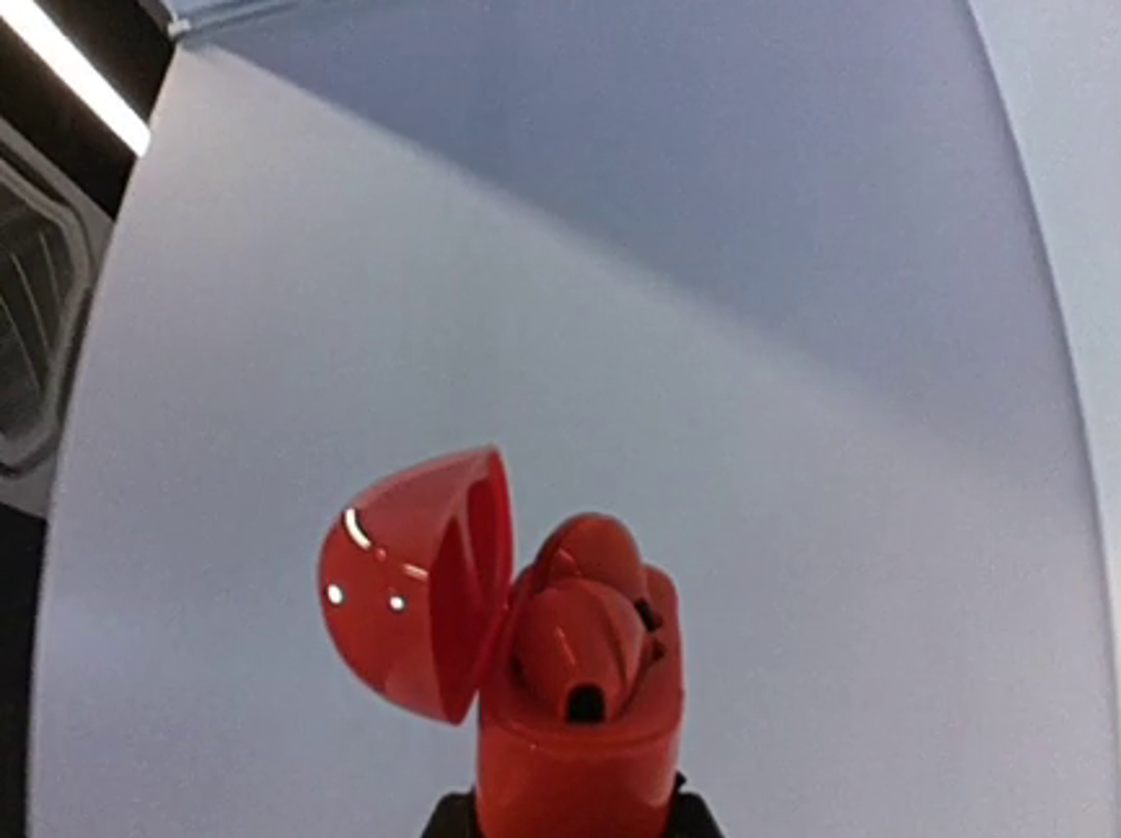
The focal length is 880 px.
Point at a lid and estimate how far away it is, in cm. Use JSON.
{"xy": [415, 554], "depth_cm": 8.2}
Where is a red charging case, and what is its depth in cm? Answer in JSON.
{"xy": [565, 647], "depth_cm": 7.9}
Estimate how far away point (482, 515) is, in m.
0.094
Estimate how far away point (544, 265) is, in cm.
76.3
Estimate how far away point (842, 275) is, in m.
0.701
